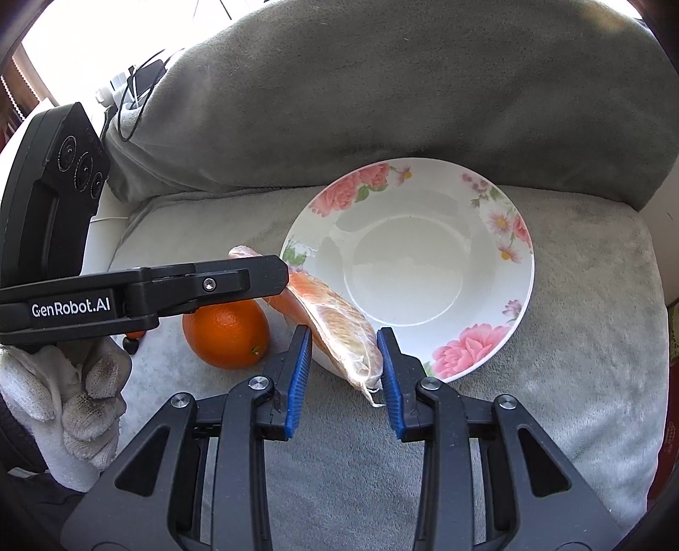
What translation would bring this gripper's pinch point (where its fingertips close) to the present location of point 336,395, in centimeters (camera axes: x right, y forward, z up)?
(-0.4, 3.3, -5.1)

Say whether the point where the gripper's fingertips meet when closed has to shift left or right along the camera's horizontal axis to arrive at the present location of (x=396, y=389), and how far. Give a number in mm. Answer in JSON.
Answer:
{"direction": "right", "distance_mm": 17}

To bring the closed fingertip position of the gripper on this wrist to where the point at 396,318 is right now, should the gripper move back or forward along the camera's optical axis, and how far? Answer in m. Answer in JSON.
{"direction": "forward", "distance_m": 0.046}

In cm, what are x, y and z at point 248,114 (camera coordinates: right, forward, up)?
(-8.1, 19.1, 13.5)

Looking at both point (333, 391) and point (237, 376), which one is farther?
point (237, 376)

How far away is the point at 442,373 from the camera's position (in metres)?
0.125

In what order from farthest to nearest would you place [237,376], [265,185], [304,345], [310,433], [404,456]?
[265,185], [237,376], [310,433], [404,456], [304,345]

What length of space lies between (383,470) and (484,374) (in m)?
0.088

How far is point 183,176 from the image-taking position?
31.5 cm

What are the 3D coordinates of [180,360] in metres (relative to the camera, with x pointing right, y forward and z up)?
(-0.164, 0.220, -0.096)

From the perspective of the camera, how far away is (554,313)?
0.136 metres

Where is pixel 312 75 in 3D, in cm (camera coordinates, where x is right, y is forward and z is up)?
(-2.2, 15.8, 14.5)

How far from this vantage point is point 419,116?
0.568ft

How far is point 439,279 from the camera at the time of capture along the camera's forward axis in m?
0.179

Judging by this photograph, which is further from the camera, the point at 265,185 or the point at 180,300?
the point at 265,185

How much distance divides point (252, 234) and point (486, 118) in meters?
0.249

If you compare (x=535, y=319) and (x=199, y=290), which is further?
(x=535, y=319)

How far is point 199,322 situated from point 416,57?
234mm

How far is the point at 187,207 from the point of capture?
360mm

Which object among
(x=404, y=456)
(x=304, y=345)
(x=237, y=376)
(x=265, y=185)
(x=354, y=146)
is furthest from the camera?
(x=265, y=185)

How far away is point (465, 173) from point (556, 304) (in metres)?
0.123

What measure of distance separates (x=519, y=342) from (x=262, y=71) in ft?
0.885

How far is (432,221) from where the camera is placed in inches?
7.89

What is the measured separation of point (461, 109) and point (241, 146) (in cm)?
20.6

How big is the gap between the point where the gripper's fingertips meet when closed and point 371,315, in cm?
5.5

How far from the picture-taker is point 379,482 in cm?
12.2

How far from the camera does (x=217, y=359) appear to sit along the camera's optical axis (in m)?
0.160
